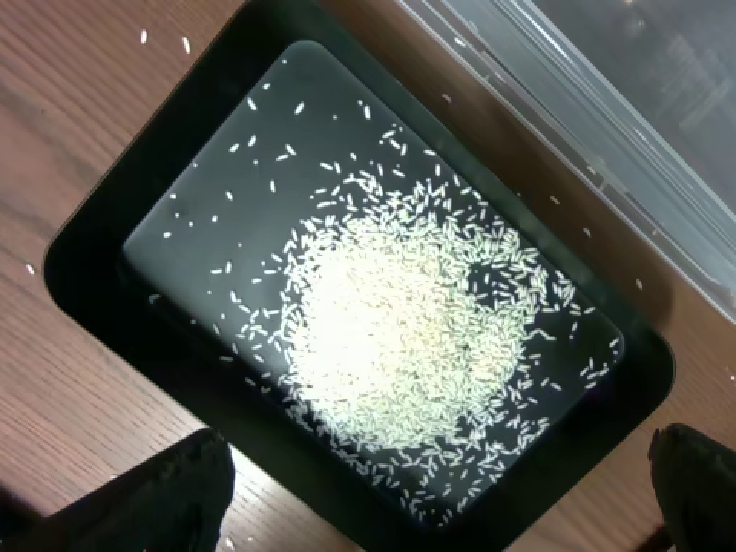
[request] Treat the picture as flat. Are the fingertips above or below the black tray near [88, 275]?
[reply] The fingertips appear below the black tray near [88, 275] in the picture.
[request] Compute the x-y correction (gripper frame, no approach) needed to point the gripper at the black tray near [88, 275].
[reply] Move 17.9 cm to the left and 3.9 cm down.
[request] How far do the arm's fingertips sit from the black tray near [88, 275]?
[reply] 24.2 cm away.
